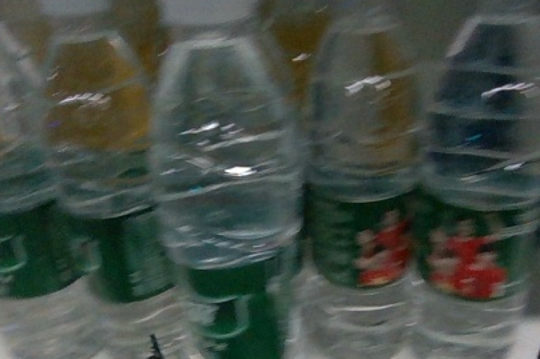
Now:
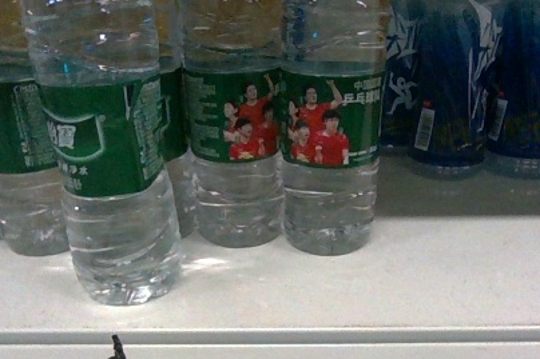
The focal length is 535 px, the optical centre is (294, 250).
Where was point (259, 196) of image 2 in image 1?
[390, 320]
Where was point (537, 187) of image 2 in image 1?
out of view
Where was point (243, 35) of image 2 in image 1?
[385, 158]
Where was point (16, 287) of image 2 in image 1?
out of view
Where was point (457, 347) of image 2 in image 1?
out of view
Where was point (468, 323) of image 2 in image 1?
out of view
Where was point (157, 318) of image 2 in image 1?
out of view
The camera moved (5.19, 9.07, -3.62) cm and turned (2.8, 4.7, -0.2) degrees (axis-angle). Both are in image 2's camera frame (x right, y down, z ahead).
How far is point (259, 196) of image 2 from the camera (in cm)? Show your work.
Match in image 1: (390, 320)
Lens distortion: small
Corrected for the turn = (390, 320) rotated by (-2.8, -4.7, 0.2) degrees = (346, 346)
Disparity in y = 346 - 196 = 150 px
Pixels from centre = 346 - 250 = 96 px
Depth = (focal length * move down - pixels from centre * move ahead) / disparity = (535 * 9.07 - 96 * (-3.62)) / 150 = (4852.45 - (-347.52)) / 150 = 5199.97 / 150 = 34.7 cm
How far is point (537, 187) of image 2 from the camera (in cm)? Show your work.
Match in image 1: out of view, so can't triangulate
Estimated depth: about 46.1 cm
